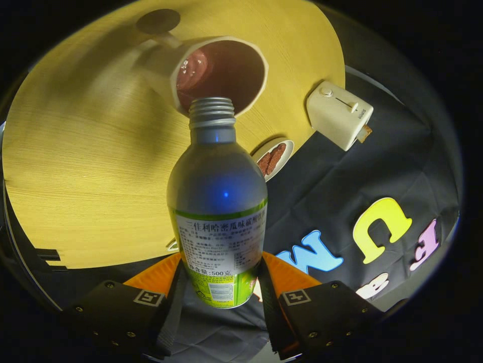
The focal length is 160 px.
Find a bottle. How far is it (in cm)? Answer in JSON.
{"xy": [217, 192], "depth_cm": 7.8}
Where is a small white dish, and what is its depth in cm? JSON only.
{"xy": [279, 140], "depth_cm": 41.4}
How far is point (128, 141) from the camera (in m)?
0.204
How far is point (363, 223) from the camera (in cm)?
50.3
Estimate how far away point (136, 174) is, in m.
0.261
